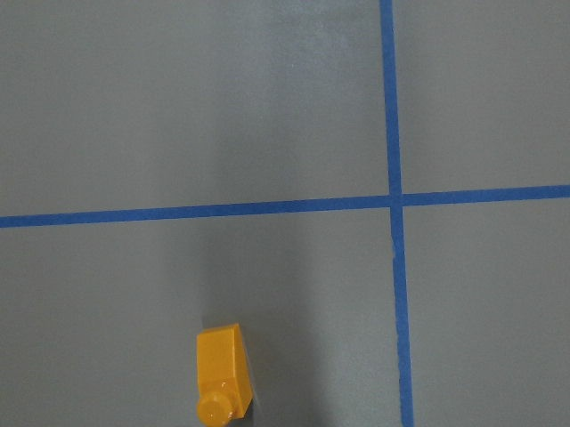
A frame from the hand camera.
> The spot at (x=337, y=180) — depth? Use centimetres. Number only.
33.7
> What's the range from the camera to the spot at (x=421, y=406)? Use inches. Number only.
12.9
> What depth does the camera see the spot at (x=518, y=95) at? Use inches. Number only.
12.7
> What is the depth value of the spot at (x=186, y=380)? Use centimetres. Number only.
35.0
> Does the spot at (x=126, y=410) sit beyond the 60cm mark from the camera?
No.
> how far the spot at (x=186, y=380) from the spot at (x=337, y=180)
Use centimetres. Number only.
21.2
